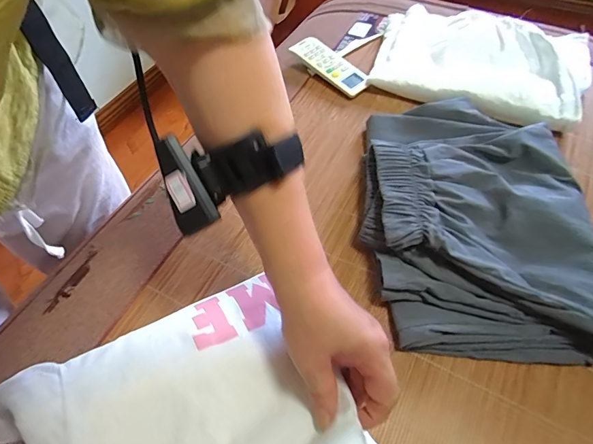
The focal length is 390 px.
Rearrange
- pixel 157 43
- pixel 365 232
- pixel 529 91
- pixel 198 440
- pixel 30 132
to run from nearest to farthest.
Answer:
pixel 157 43, pixel 198 440, pixel 30 132, pixel 365 232, pixel 529 91

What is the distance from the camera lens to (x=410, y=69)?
0.58m

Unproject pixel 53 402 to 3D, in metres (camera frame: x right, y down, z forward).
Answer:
(-0.167, 0.124, 0.258)

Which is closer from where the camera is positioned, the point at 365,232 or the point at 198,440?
the point at 198,440

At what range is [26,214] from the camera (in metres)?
0.34

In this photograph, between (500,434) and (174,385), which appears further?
(500,434)

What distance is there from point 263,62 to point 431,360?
285mm

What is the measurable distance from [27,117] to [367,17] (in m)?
0.57

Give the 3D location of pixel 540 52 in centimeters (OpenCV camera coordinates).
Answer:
(32.8, -22.9, 56.4)

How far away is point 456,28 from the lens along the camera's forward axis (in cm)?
61.1

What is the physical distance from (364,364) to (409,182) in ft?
0.73

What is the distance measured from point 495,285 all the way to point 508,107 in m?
0.27

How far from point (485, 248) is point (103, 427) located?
35.5 cm

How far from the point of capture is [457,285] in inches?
14.63

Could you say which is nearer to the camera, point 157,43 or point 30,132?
point 157,43

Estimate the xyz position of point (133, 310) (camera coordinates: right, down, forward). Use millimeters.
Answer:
(-162, 88, 381)

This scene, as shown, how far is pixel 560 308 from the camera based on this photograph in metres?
0.35

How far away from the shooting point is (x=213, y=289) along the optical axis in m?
0.39

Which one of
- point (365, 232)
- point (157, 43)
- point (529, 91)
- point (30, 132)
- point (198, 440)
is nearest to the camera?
point (157, 43)

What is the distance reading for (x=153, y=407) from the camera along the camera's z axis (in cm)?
27.2

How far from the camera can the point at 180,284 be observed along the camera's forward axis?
0.40 meters

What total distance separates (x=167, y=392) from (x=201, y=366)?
0.03 m

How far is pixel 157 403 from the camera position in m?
0.27
